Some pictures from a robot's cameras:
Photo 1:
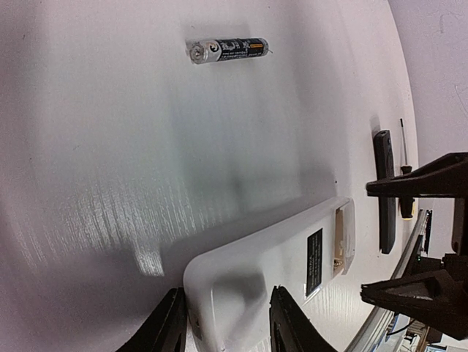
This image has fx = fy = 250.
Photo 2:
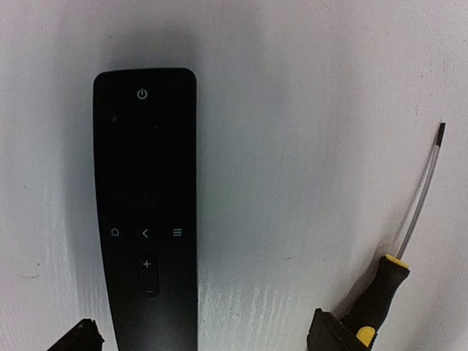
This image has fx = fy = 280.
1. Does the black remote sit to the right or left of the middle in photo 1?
right
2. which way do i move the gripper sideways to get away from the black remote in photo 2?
right
